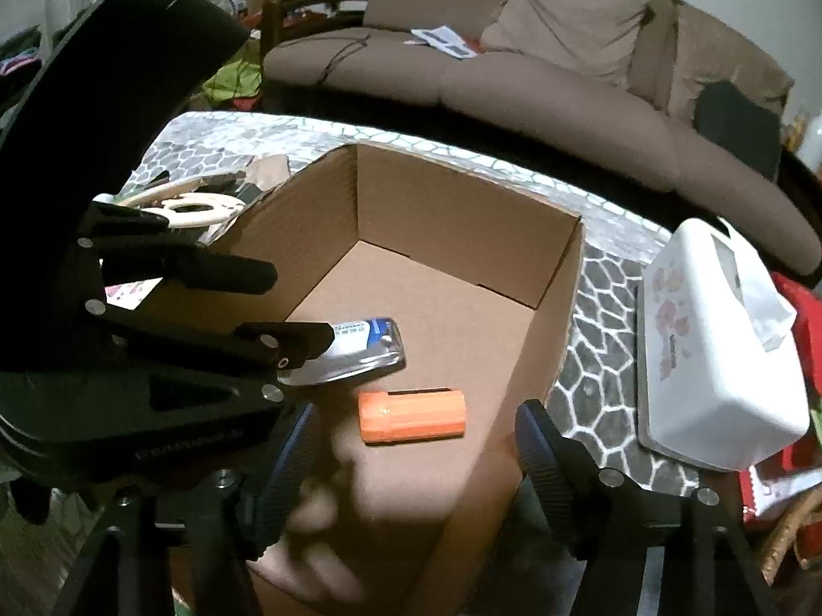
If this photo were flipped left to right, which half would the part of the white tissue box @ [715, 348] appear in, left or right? Left
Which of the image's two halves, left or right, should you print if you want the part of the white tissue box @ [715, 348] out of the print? Left
